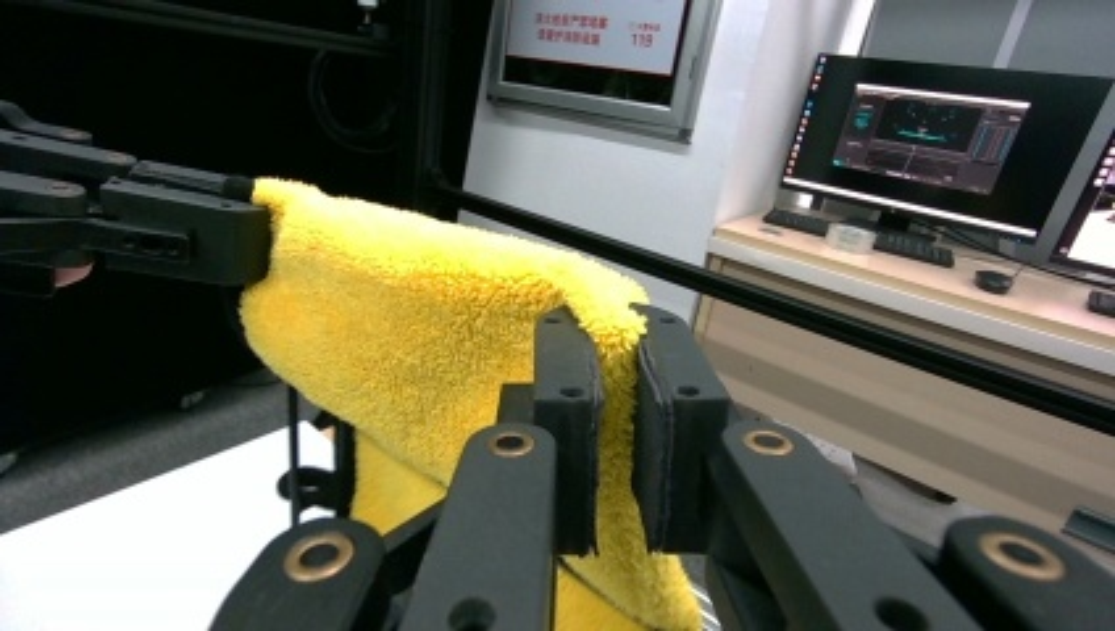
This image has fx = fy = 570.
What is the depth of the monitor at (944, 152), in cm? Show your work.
Physical span ≈ 36.3 cm
Edges: (935, 224), (955, 67)
Span in pixels = √((955 − 935)² + (224 − 67)²) = 158 px
Distance = focal length × physical span ÷ span in pixels = 570 × 36.3 ÷ 158 = 131.0 cm
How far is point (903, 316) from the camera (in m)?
1.124
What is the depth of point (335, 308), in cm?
15.9
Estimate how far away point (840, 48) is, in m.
1.656
